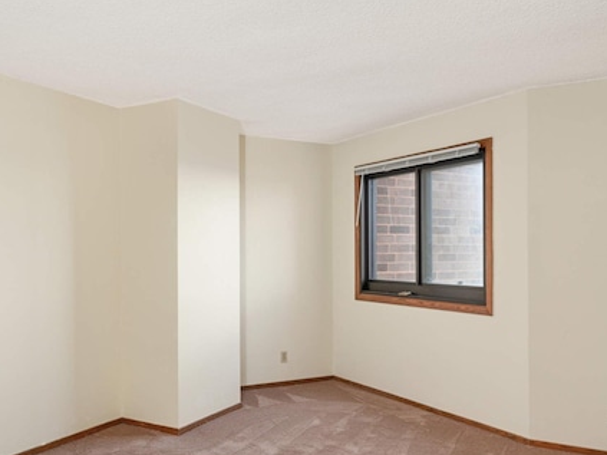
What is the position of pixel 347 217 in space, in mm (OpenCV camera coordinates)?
(407, -90, 4806)

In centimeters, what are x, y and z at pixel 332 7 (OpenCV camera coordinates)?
(11, -92, 219)

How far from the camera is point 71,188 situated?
10.8ft

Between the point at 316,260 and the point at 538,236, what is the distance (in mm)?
2050

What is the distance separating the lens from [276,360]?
15.1 feet

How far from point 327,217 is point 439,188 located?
1147mm

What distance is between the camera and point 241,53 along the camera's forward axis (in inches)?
105

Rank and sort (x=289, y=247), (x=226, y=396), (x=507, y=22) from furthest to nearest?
1. (x=289, y=247)
2. (x=226, y=396)
3. (x=507, y=22)

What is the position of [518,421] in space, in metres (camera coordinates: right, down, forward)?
(1.39, 1.27, 3.37)

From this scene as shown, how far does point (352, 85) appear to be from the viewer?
10.7 ft

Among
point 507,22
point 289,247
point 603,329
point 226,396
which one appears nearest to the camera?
point 507,22

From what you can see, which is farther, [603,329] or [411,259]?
[411,259]

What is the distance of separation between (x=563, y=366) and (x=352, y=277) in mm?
1919

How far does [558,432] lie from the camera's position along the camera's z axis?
3.23 meters

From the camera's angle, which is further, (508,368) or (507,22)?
(508,368)

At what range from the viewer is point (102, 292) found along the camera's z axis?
3479 millimetres

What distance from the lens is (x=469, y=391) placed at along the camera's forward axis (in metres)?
3.68

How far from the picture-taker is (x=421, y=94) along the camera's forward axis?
11.4 ft

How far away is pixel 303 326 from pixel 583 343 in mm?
2306

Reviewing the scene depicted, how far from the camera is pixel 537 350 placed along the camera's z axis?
3316 millimetres

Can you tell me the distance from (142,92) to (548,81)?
254cm

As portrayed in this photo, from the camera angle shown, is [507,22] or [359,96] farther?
[359,96]

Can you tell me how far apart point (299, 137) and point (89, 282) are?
7.42 ft
